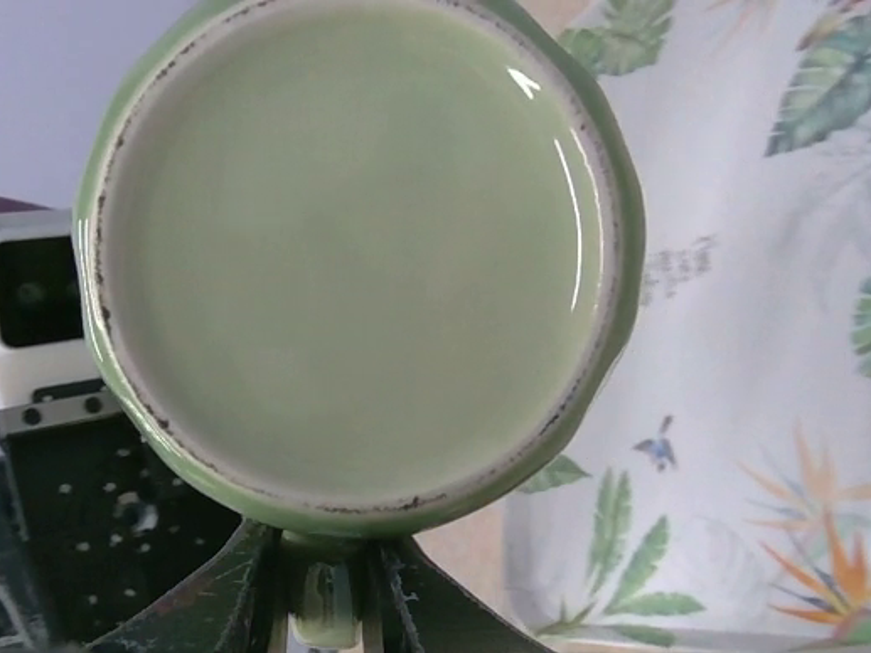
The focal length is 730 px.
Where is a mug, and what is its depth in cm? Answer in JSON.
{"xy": [361, 228], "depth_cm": 9.6}
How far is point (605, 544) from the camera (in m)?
0.438
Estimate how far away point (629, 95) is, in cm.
48.9
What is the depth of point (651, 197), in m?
0.452
